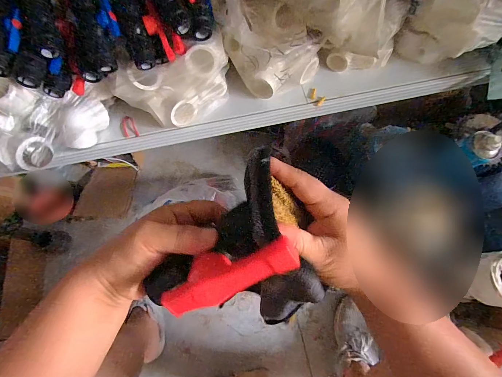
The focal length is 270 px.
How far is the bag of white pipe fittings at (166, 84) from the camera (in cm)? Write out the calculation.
Opposite edges: (113, 95), (226, 55)
Actual size: about 25.4 cm
Size in pixels = sqrt((226 - 113)^2 + (95 - 55)^2) = 120 px
Depth = focal length * actual size / size in pixels = 270 * 25.4 / 120 = 57.1 cm
